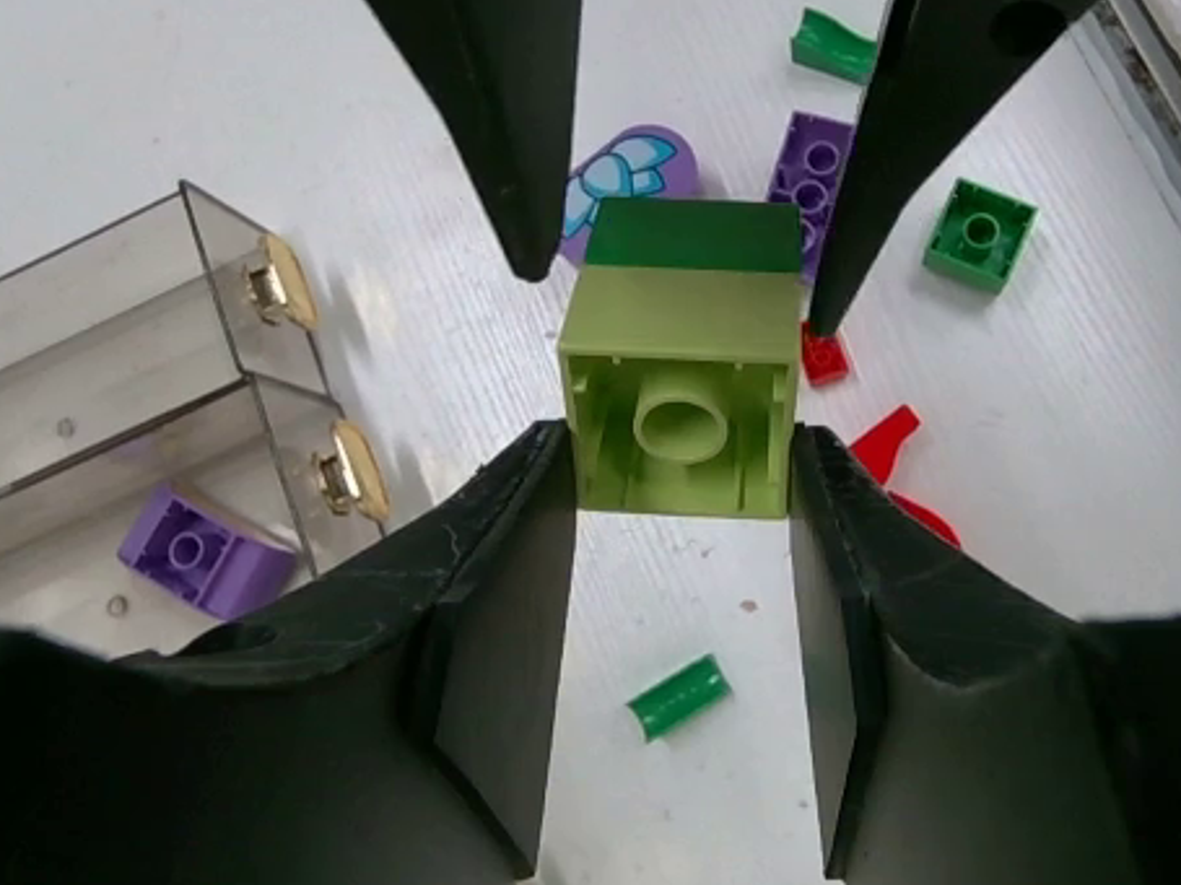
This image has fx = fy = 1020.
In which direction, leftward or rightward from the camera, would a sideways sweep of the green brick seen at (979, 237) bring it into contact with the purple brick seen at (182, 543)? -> Leftward.
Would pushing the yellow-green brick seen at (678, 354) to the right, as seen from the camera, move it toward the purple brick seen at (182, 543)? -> No.
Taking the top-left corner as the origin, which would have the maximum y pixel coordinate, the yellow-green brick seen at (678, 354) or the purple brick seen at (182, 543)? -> The purple brick.
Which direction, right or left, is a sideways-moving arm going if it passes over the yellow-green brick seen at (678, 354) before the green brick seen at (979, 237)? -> Right.
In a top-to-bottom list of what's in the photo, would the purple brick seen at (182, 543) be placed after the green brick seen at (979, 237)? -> Yes.
